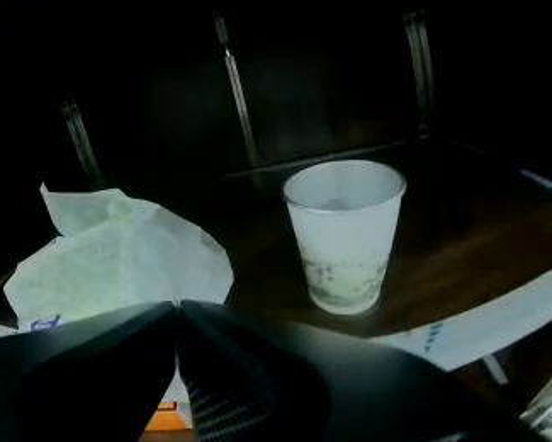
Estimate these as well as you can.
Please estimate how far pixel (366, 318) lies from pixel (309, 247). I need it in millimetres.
approx. 70 millimetres

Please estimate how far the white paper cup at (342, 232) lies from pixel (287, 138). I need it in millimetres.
approx. 332 millimetres

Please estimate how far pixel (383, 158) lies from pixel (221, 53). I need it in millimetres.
approx. 311 millimetres

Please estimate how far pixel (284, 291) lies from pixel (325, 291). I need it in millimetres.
approx. 45 millimetres

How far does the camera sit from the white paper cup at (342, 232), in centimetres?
approx. 13.6 centimetres

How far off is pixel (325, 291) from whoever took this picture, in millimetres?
approx. 173 millimetres

